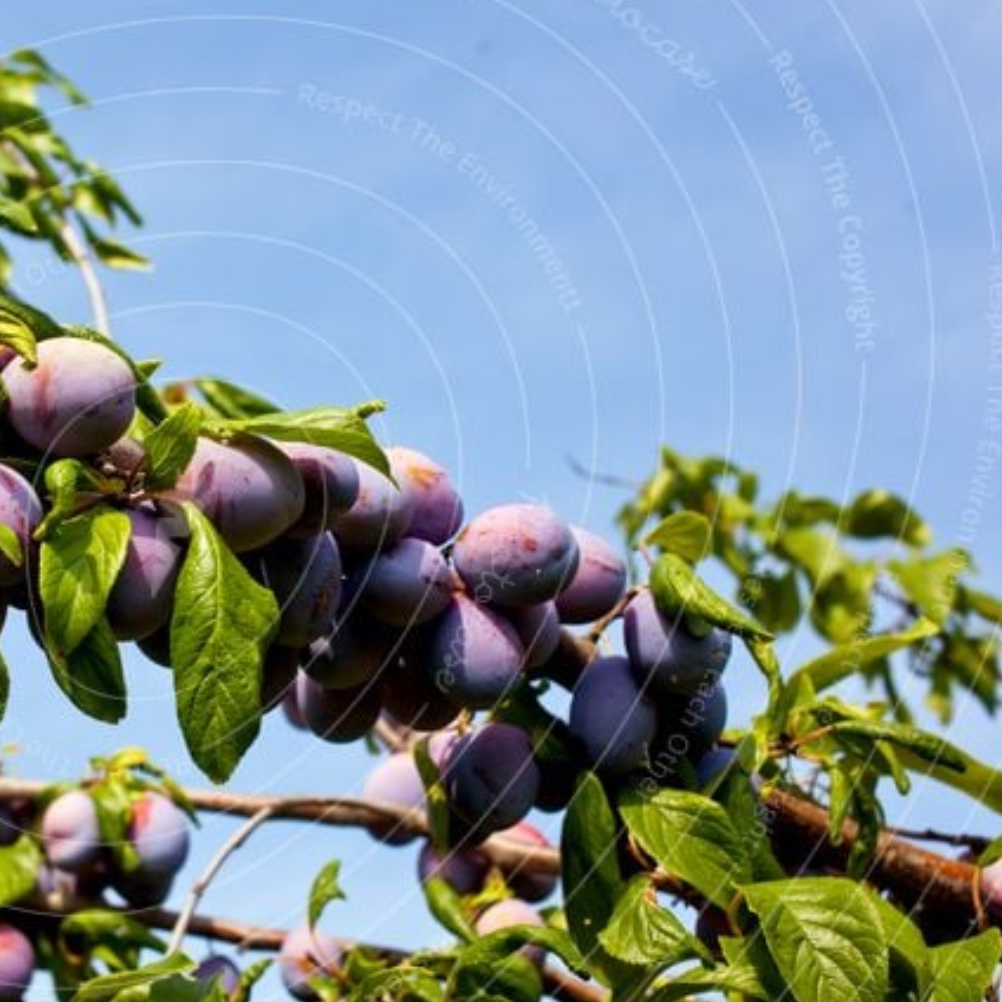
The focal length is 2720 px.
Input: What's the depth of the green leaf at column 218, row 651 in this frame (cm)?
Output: 65.4 cm
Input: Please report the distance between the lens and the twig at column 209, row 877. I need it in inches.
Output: 38.0 in
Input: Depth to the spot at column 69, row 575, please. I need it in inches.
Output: 25.6 in
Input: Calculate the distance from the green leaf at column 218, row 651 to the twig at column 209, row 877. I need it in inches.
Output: 12.8 in
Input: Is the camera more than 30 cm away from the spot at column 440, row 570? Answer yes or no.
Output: yes
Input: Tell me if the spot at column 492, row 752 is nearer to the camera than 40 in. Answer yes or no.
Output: yes
